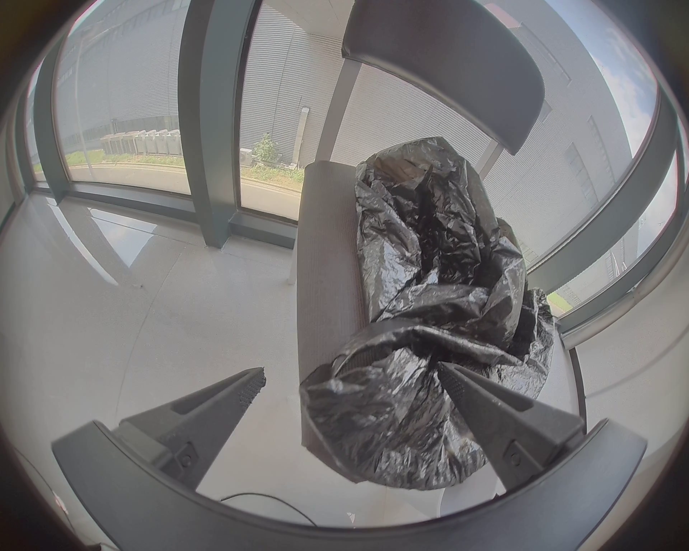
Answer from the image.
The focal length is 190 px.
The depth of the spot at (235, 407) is seven centimetres.
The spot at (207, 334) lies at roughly forty-five centimetres from the camera.
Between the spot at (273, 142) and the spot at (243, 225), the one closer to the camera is the spot at (273, 142).
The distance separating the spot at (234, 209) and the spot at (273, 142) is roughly twenty-eight centimetres.
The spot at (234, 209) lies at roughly sixty centimetres from the camera.
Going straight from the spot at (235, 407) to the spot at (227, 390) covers one centimetre.
